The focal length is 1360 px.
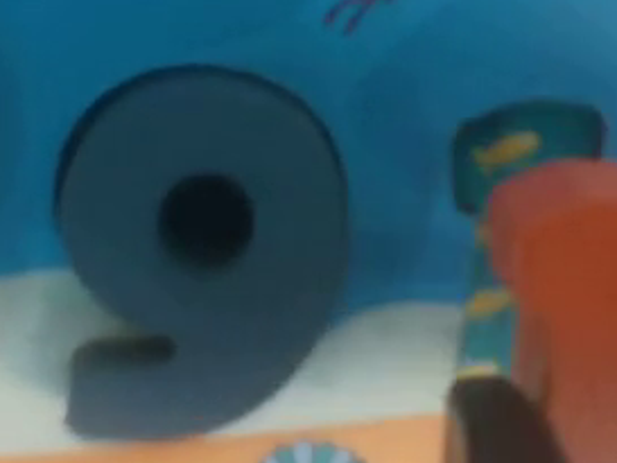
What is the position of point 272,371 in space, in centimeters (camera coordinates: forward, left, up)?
(14.7, 0.4, -1.5)

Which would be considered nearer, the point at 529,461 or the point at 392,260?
the point at 529,461

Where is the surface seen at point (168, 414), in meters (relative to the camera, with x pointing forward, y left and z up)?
(0.149, 0.015, -0.020)

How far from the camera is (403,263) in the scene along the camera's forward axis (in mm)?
149

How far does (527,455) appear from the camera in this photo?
0.099 m

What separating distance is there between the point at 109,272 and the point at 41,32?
26 mm

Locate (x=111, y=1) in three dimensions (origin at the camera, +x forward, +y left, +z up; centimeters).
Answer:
(13.9, 2.0, 2.4)

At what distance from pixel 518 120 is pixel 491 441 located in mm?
49

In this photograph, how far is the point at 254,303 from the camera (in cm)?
14.4

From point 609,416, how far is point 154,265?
0.051 metres

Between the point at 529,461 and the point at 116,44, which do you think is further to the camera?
the point at 116,44

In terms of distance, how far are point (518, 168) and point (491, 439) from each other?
0.047 meters

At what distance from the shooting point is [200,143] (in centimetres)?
13.9

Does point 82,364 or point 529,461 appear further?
point 82,364

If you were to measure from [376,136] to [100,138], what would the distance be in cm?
2.9

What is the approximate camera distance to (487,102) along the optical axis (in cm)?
14.4

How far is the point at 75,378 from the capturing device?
0.489ft

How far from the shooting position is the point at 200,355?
0.146m

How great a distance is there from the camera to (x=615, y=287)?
11.4 cm

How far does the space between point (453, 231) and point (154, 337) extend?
0.115 feet

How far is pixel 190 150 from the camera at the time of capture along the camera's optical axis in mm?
139
